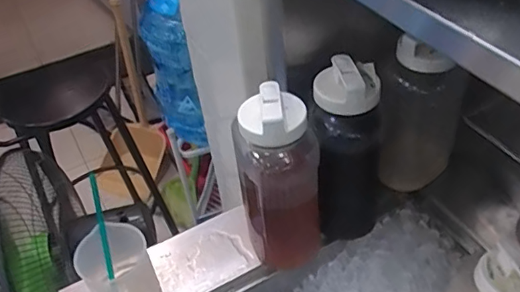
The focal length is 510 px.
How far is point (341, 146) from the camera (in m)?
0.692
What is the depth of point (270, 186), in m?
0.665
